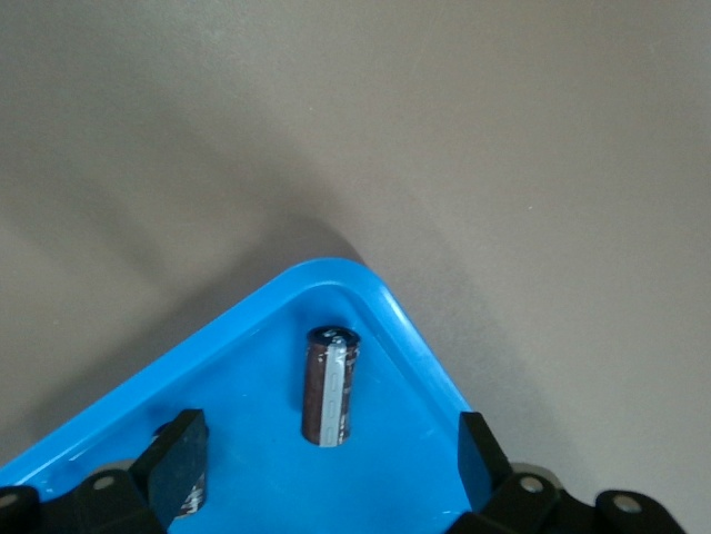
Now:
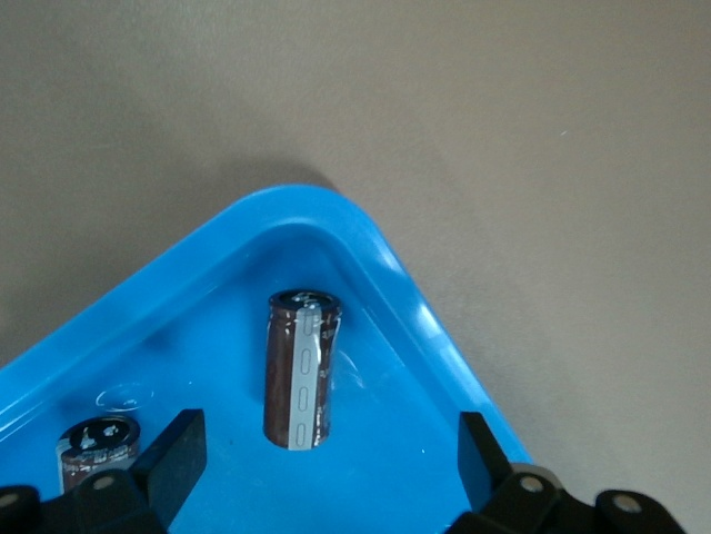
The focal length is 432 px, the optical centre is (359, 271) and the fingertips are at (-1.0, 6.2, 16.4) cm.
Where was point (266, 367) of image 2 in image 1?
[304, 384]
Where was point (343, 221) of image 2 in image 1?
[363, 283]
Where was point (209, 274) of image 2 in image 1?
[263, 321]
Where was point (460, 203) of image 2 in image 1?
[451, 261]
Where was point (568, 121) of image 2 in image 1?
[533, 198]
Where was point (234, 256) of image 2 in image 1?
[282, 308]
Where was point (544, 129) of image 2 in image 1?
[515, 205]
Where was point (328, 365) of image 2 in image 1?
[350, 384]
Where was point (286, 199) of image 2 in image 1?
[320, 268]
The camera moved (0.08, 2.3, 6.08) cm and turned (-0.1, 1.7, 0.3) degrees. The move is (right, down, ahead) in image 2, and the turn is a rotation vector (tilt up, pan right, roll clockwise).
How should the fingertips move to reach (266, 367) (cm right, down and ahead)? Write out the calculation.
In image 1: (304, 384)
Lens distortion: small
Corrected for the turn = (304, 384) rotated by (0.1, -1.7, -0.3) degrees = (292, 384)
Parallax in x = 292 − 266 = 26 px
Pixels from centre = 292 − 359 = -67 px
Depth = (focal length × move right − pixels from centre × move ahead) ÷ parallax = (432 × 0.08 − (-67) × 6.08) ÷ 26 = (34.56 − (-407.36)) ÷ 26 = 441.92 ÷ 26 = 17.0 cm
Right of the camera = (x − centre x) × depth ÷ focal length = (266 − 359) × 17.0 ÷ 432 = -3.7 cm
Down from the camera = (y − centre y) × depth ÷ focal length = (367 − 271) × 17.0 ÷ 432 = 3.8 cm
From the fingertips = (right, down, depth) − fingertips = (-3.7, 3.8, 17.0) − (-1.0, 6.2, 16.4) = (-2.7, -2.4, 0.6) cm
Between the fingers? no
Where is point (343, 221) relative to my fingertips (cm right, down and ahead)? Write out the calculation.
In image 1: (363, 283)
Lens distortion: small
Corrected for the turn = (363, 283) rotated by (0.1, -1.7, -0.3) degrees = (350, 282)
Parallax in y = 282 − 221 = 61 px
Pixels from centre = 282 − 271 = 11 px
Depth = (focal length × move down − pixels from centre × move ahead) ÷ parallax = (432 × 2.3 − 11 × 6.08) ÷ 61 = (993.6 − 66.88) ÷ 61 = 926.72 ÷ 61 = 15.2 cm
Right of the camera = (x − centre x) × depth ÷ focal length = (343 − 359) × 15.2 ÷ 432 = -0.6 cm
Down from the camera = (y − centre y) × depth ÷ focal length = (221 − 271) × 15.2 ÷ 432 = -1.8 cm
From the fingertips = (right, down, depth) − fingertips = (-0.6, -1.8, 15.2) − (-1.0, 6.2, 16.4) = (0.4, -8.0, -1.2) cm
Between the fingers? no
